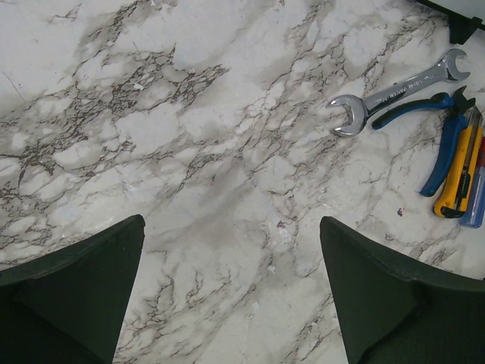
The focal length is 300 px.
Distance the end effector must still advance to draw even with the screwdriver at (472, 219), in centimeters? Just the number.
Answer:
11.7
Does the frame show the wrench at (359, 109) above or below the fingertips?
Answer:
Above.
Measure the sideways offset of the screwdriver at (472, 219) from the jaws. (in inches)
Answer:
right by 11.2
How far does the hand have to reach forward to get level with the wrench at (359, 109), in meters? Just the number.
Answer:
0.200
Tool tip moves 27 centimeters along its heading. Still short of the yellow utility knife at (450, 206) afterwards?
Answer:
No.
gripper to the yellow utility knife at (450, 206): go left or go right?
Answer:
right
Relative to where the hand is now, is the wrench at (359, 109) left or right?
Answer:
right
